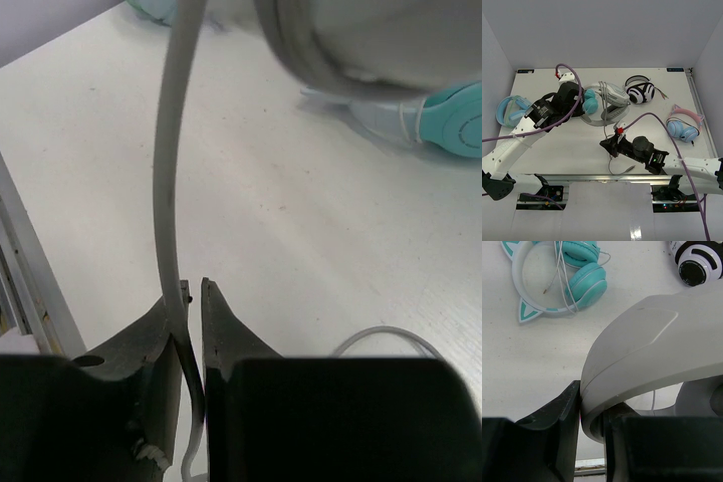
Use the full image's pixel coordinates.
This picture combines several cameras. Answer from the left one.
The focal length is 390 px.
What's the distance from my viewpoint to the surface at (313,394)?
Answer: 1.3 in
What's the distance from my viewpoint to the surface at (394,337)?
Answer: 11.2 in
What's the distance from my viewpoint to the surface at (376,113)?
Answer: 13.8 in
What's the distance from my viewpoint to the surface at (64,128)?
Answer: 17.7 in
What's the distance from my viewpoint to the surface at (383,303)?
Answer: 11.7 in
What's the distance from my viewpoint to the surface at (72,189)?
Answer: 15.6 in
